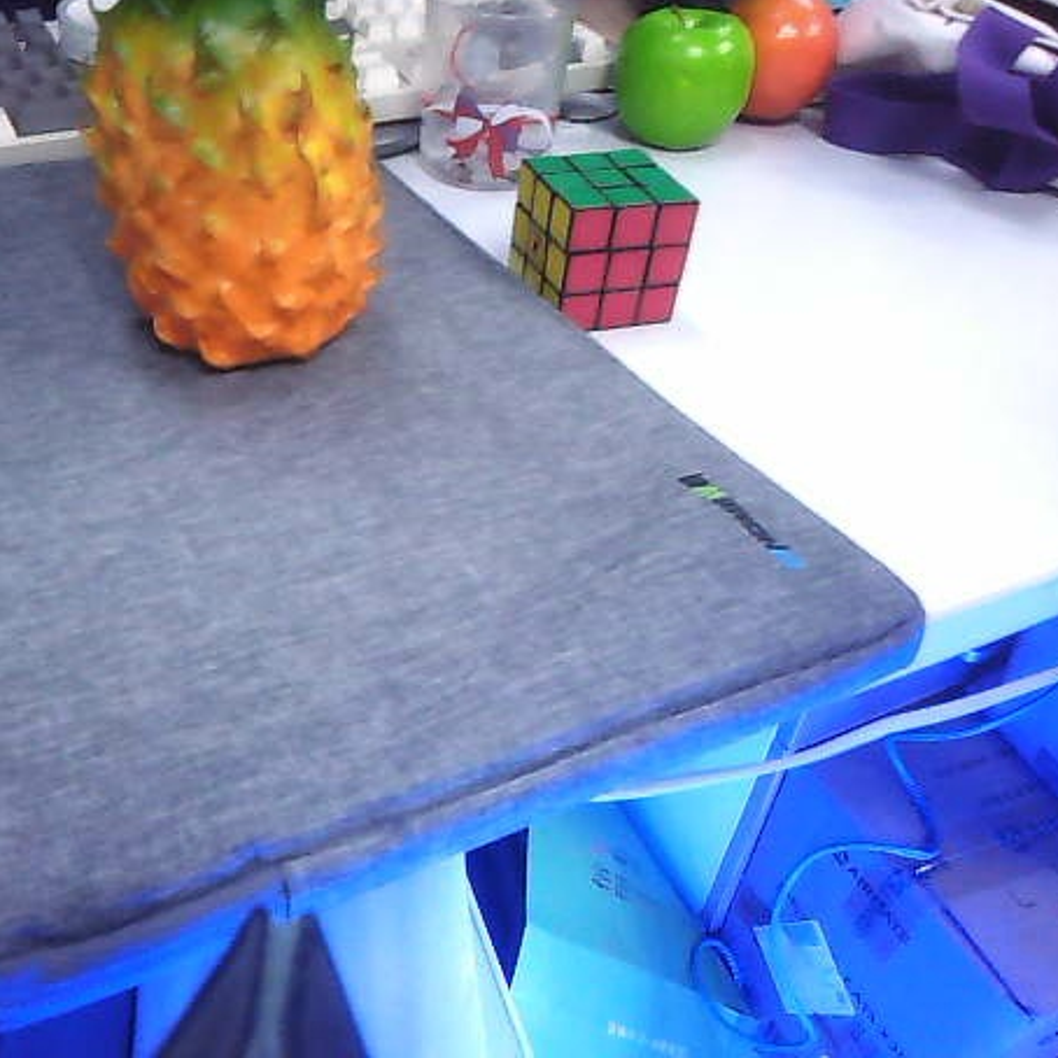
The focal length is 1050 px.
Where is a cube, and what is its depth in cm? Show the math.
Pixel: (602, 229)
Edge pixels: (512, 228), (686, 248)
Size in pixels = √((686 − 512)² + (248 − 228)²) = 175 px
Physical size ≈ 7.5 cm
Depth = focal length × physical size / size in pixels = 1050 × 7.5 / 175 = 45.0 cm
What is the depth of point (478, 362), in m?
0.40
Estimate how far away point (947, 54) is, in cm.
59.5
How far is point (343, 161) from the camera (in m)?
0.35
